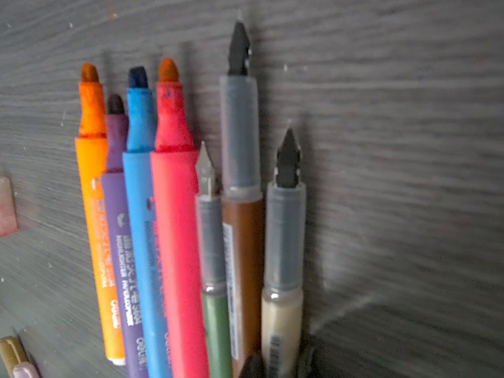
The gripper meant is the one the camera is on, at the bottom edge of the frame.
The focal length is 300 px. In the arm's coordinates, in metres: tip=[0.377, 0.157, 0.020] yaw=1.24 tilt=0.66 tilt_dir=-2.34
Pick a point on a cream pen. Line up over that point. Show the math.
Cream pen: pixel (280, 325)
Going straight down, the gripper lands at: (279, 368)
Gap right in the image ≈ 0.004 m
Gap up in the image ≈ 0.018 m
Image right, in the arm's axes = (cos(yaw), sin(yaw)) = (cos(1.24), sin(1.24)) = (0.325, 0.946)
Image up, in the arm's axes = (-sin(yaw), cos(yaw)) = (-0.946, 0.325)
Move = gap right × image right + gap up × image up = 0.004 × (0.325, 0.946) + 0.018 × (-0.946, 0.325) = (-0.016, 0.010) m
New position = tip + move = (0.377, 0.157) + (-0.016, 0.010) = (0.361, 0.167) m
Distance to move = √((-0.016)² + 0.010²) = 0.019 m
Already lined up (within 0.02 m)? 0.019 < 0.02, so yes
